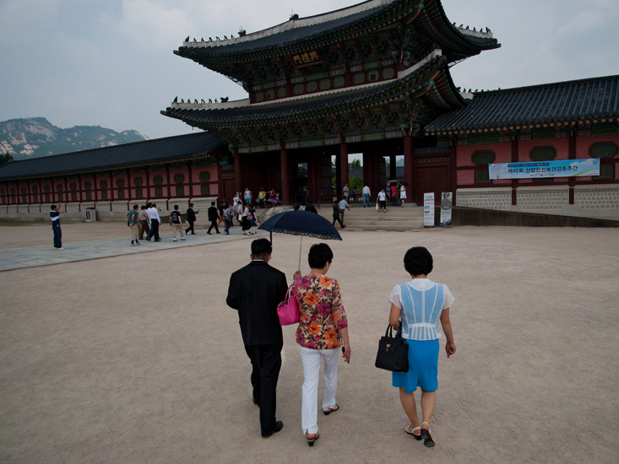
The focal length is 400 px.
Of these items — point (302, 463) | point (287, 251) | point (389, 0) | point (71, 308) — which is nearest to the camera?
point (302, 463)

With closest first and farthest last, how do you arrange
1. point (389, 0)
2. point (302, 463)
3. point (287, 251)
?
1. point (302, 463)
2. point (287, 251)
3. point (389, 0)

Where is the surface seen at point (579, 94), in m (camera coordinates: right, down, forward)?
(12.54, -6.40, 18.59)

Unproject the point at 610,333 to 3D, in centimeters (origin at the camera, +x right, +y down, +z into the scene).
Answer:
(355, 120, 472)

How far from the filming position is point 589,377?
12.1 feet

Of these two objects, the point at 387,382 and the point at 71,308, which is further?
the point at 71,308

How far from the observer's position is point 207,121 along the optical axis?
2386cm

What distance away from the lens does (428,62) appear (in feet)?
57.2

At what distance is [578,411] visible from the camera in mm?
3155

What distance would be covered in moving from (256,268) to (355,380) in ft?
5.26

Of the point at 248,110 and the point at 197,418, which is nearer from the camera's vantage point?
the point at 197,418

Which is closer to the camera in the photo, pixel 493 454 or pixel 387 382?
pixel 493 454

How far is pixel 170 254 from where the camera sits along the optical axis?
12.3m

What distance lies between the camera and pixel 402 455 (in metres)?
2.70

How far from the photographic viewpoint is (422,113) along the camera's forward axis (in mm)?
20017

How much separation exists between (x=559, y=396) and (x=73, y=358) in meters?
4.84

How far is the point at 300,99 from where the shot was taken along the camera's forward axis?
23.6 m

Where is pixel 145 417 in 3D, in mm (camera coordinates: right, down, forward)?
(-1324, 1499, 3259)

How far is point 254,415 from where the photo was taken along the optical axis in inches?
129

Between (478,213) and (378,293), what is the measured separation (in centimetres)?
1381

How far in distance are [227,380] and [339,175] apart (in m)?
21.5

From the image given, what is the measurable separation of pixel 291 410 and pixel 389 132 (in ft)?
62.9

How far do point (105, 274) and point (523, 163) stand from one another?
17.8 metres
